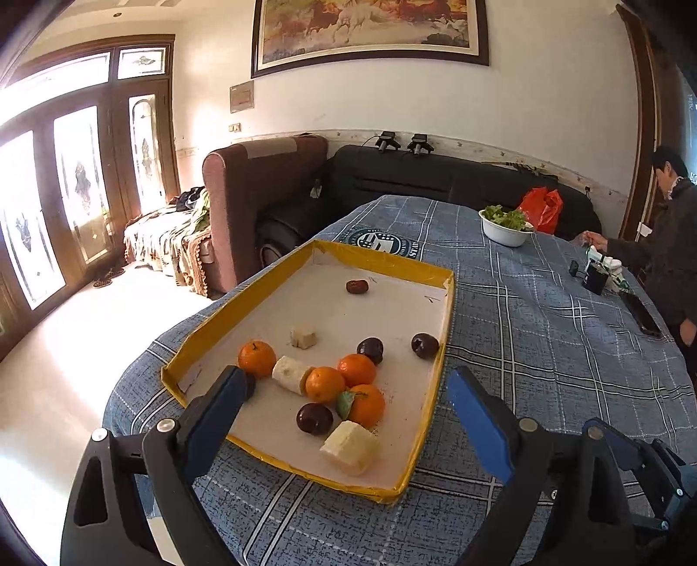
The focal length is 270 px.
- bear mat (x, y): not in frame
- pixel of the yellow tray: (394, 261)
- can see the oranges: yes
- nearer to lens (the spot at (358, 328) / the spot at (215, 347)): the spot at (215, 347)
